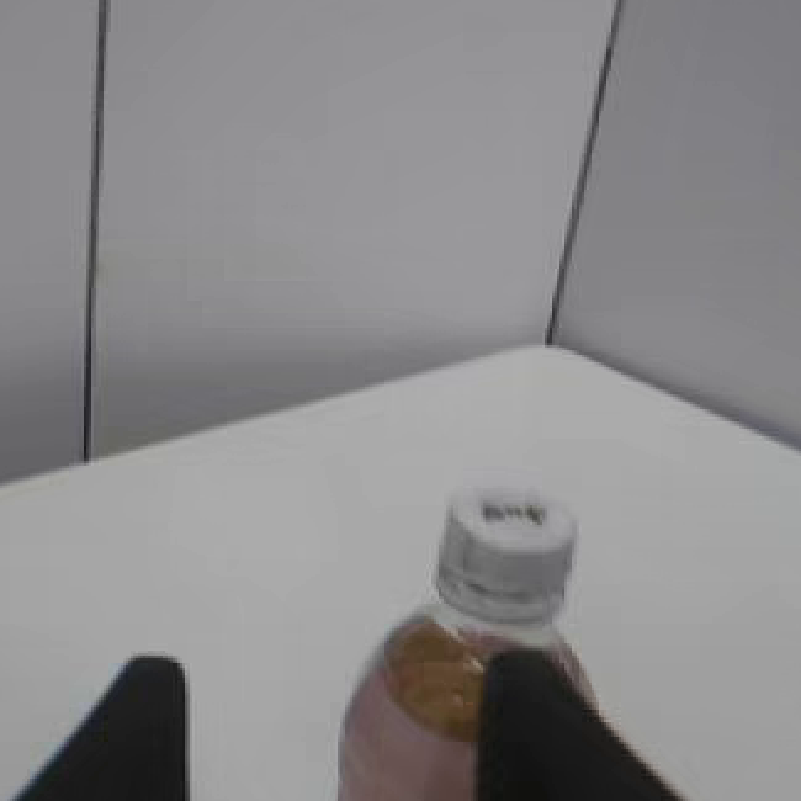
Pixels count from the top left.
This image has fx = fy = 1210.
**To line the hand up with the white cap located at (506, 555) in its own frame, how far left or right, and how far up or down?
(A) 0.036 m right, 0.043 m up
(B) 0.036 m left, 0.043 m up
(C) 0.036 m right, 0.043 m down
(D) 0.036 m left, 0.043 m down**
C

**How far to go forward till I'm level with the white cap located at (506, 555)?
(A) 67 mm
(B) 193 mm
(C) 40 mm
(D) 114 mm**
D

